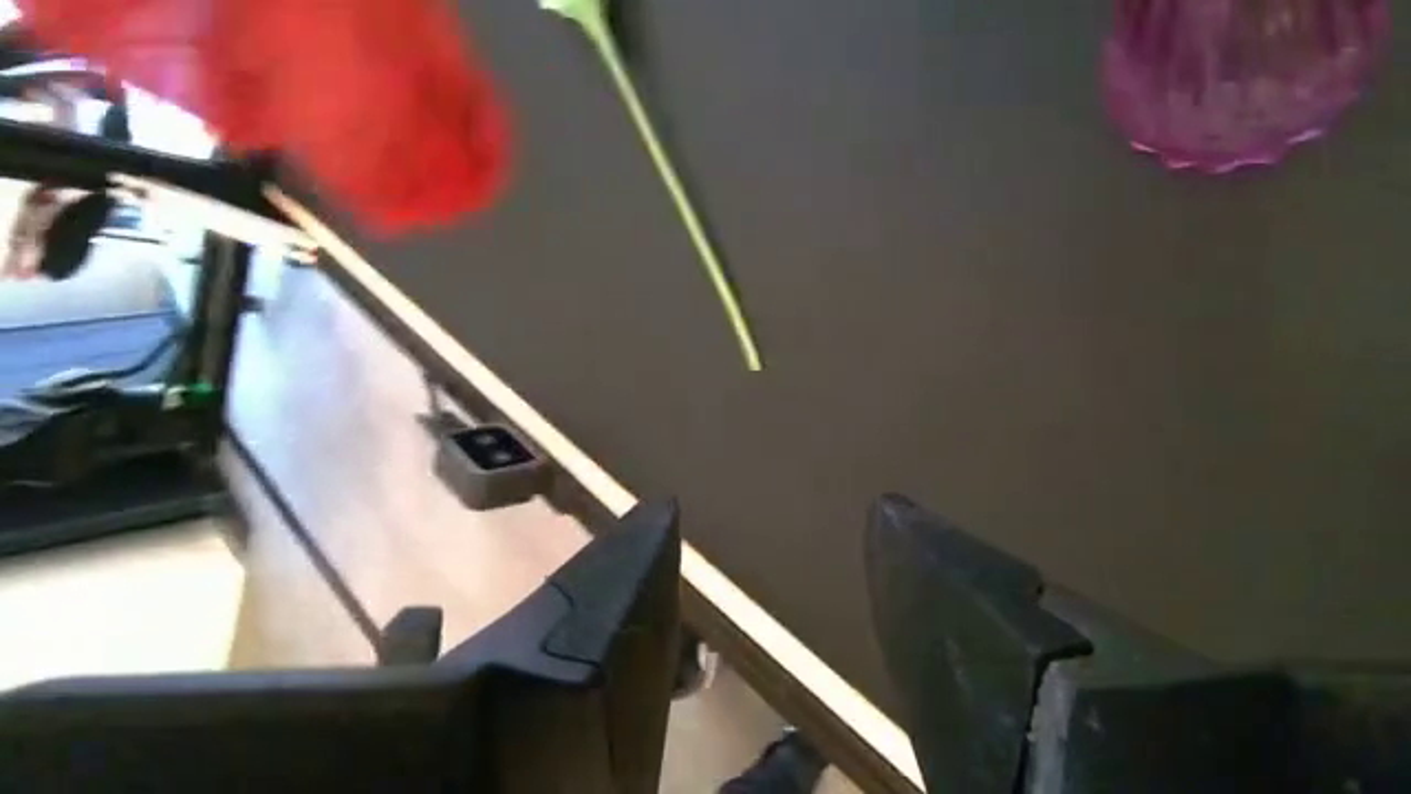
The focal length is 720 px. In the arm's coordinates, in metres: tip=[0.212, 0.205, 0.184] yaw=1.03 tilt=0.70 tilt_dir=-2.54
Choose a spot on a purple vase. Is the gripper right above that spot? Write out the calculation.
Purple vase: at (1295, 62)
Where the gripper would land: (1068, 413)
Error right in the image ≈ 0.059 m
Error up in the image ≈ 0.108 m
Image right, in the arm's axes = (cos(yaw), sin(yaw)) = (cos(1.03), sin(1.03)) = (0.515, 0.857)
Image up, in the arm's axes = (-sin(yaw), cos(yaw)) = (-0.857, 0.515)
Move = error right * image right + error up * image up = 0.059 * (0.515, 0.857) + 0.108 * (-0.857, 0.515) = (-0.062, 0.106) m
Goal = tip + move = (0.212, 0.205) + (-0.062, 0.106) = (0.150, 0.311) m
Length of the move = sqrt((-0.062)^2 + 0.106^2) = 0.123 m
Lined up (within 0.02 m)? 0.123 >= 0.02, so no
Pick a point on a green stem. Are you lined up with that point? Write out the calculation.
Green stem: at (688, 217)
Where the gripper would land: (1068, 413)
Error right in the image ≈ -0.177 m
Error up in the image ≈ 0.087 m
Image right, in the arm's axes = (cos(yaw), sin(yaw)) = (cos(1.03), sin(1.03)) = (0.515, 0.857)
Image up, in the arm's axes = (-sin(yaw), cos(yaw)) = (-0.857, 0.515)
Move = error right * image right + error up * image up = -0.177 * (0.515, 0.857) + 0.087 * (-0.857, 0.515) = (-0.166, -0.107) m
Goal = tip + move = (0.212, 0.205) + (-0.166, -0.107) = (0.046, 0.098) m
Length of the move = sqrt((-0.166)^2 + (-0.107)^2) = 0.197 m
Lined up (within 0.02 m)? 0.197 >= 0.02, so no
